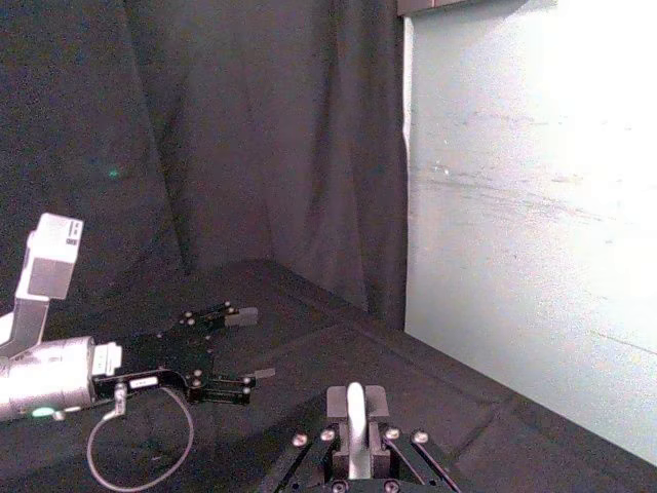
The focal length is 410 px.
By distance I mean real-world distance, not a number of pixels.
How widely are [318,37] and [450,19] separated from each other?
0.789ft

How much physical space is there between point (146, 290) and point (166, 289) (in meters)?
0.041

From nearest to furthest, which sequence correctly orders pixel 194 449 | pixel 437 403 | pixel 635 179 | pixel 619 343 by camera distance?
pixel 194 449
pixel 437 403
pixel 635 179
pixel 619 343

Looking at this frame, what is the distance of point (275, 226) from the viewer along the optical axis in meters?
0.880

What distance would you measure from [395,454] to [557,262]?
67.3 centimetres

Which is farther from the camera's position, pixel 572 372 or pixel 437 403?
pixel 572 372

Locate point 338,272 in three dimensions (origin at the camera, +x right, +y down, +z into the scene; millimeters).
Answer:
(24, 59, 946)

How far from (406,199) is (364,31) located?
34.3 cm

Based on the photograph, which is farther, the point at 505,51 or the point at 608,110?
the point at 505,51

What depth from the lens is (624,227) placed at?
59.8 cm

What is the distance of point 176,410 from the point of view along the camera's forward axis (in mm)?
462

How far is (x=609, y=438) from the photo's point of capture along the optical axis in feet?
2.273

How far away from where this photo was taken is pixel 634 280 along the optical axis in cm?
60.5

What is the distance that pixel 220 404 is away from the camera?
47.5cm

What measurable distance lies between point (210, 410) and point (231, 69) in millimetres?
572

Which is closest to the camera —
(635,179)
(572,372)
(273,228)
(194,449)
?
(194,449)

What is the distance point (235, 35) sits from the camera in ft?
2.318

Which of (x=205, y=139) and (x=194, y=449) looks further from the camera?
(x=205, y=139)

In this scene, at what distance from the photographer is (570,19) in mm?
584

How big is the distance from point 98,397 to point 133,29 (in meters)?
0.568

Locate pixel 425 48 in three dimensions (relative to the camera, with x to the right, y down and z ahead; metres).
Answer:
(0.189, -0.384, 0.777)

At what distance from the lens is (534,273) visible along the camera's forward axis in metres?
0.723

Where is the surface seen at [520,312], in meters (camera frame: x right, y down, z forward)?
(0.366, 0.124, 0.764)
